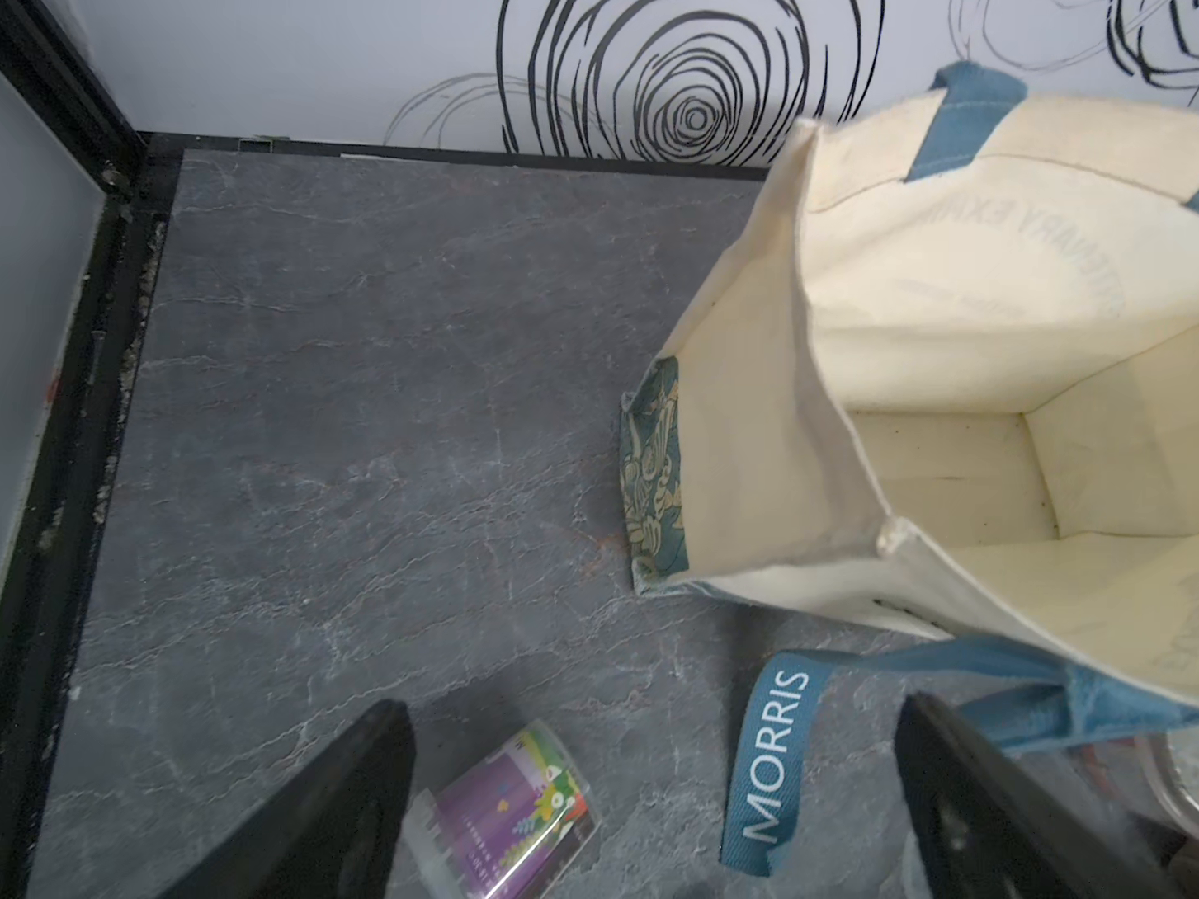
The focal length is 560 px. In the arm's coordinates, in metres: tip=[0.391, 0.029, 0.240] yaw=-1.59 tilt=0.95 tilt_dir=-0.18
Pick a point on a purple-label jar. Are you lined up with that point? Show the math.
Purple-label jar: pixel (507, 810)
Where the gripper would land if lowered straight down: (557, 711)
Gap right in the picture ≈ -0.022 m
Gap up in the picture ≈ -0.034 m
Picture right, in the arm's axes = (cos(yaw), sin(yaw)) = (cos(-1.59), sin(-1.59)) = (-0.019, -1.000)
Picture up, in the arm's axes = (-sin(yaw), cos(yaw)) = (1.000, -0.019)
Move = gap right × picture right + gap up × picture up = -0.022 × (-0.019, -1.000) + (-0.034) × (1.000, -0.019) = (-0.034, 0.023) m
Target = tip + move = (0.391, 0.029) + (-0.034, 0.023) = (0.357, 0.052) m
Length of the move = √((-0.034)² + 0.023²) = 0.041 m
Lined up (within 0.02 m)? 0.041 ≥ 0.02, so no
